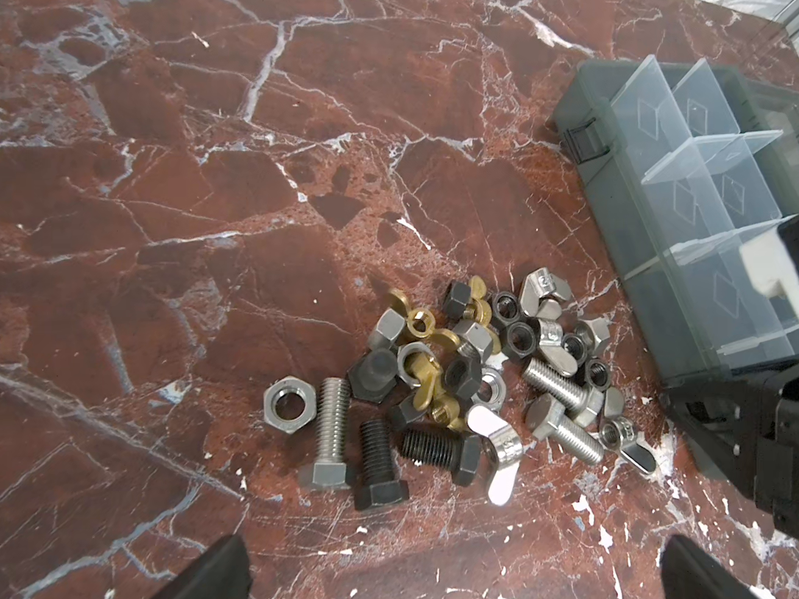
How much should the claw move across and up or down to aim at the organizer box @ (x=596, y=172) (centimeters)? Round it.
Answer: 11 cm to the right and 5 cm up
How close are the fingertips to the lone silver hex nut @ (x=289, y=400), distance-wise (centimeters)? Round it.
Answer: 14 cm
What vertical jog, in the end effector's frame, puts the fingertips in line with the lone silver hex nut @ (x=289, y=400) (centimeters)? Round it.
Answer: 4 cm down
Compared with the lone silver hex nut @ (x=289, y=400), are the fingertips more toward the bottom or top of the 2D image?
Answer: bottom
